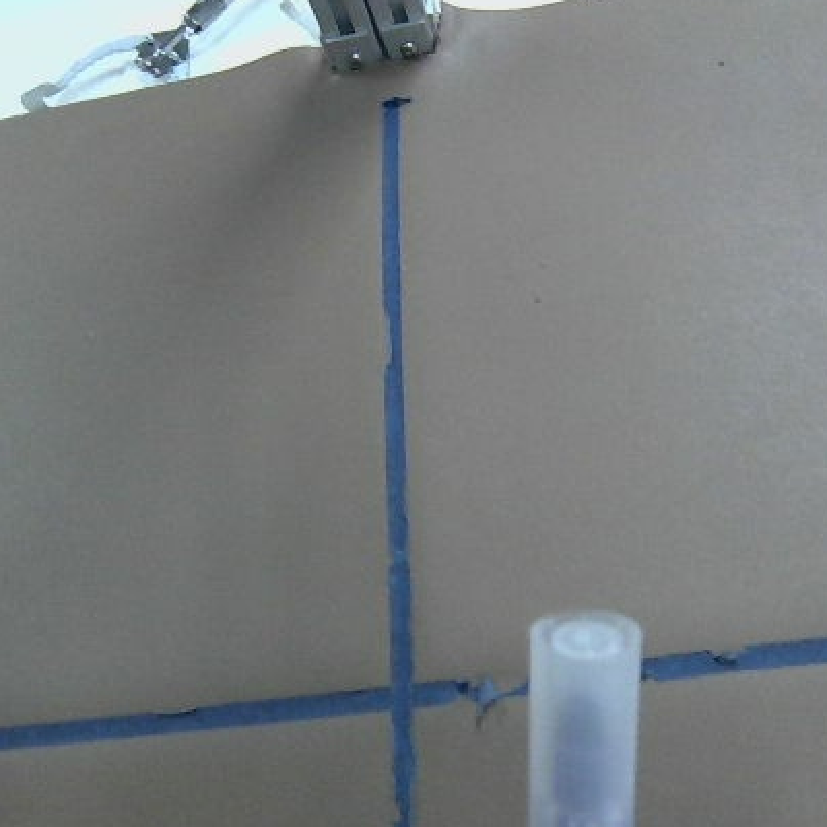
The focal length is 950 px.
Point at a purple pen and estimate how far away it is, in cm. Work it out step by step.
Position in the image: (582, 652)
Edge pixels: (531, 779), (634, 780)
Size in pixels = √((634 − 531)² + (780 − 779)²) = 103 px
True size ≈ 1.4 cm
Depth = focal length × true size / size in pixels = 950 × 1.4 / 103 = 12.9 cm
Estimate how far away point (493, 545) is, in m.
0.414
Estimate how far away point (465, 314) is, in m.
0.476
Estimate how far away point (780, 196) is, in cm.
47.2
